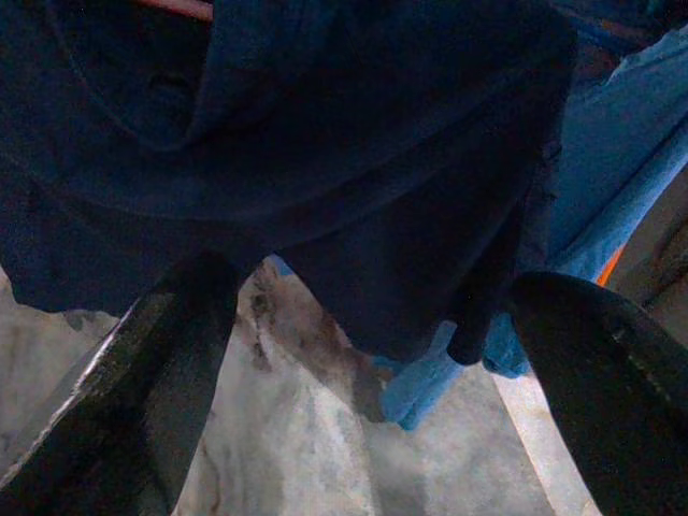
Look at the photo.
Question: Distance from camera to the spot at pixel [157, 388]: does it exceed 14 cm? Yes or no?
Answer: No.

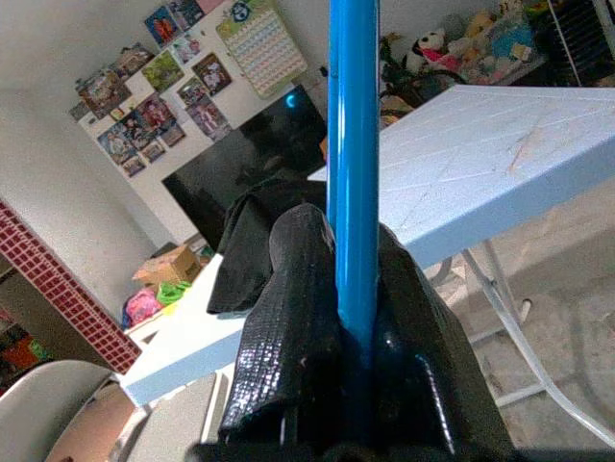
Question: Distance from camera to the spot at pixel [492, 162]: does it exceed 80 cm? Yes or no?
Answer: No.

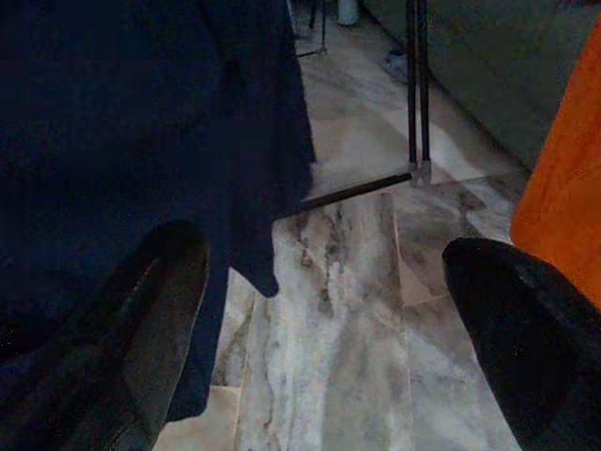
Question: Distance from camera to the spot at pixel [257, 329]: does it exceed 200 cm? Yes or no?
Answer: No.

